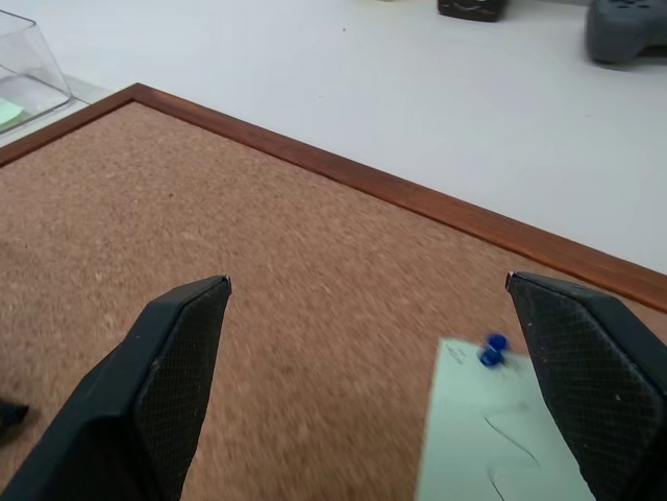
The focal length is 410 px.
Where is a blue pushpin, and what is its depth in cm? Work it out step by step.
Location: (490, 352)
Edge pixels: (488, 366), (502, 335)
Span in pixels = sqrt((502 - 488)^2 + (366 - 335)^2) = 34 px
Actual span: about 1.2 cm
Depth = focal length * actual span / span in pixels = 410 * 1.2 / 34 = 14.5 cm
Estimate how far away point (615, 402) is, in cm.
6.3
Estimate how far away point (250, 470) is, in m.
0.120
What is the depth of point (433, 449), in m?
0.121
